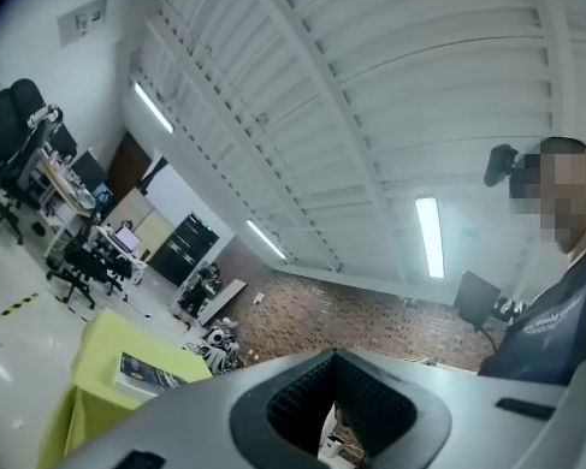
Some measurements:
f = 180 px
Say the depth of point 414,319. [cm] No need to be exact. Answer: 206
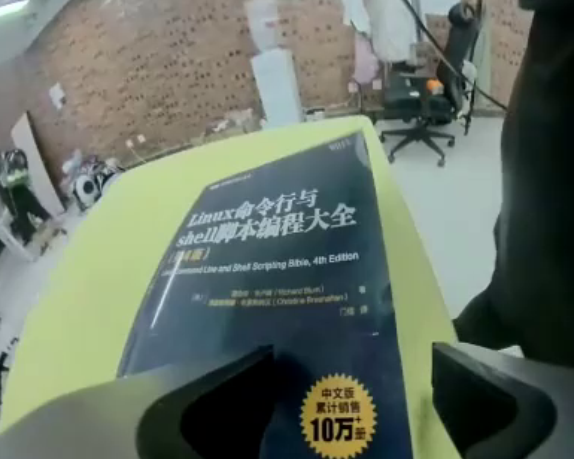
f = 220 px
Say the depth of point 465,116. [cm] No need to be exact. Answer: 154
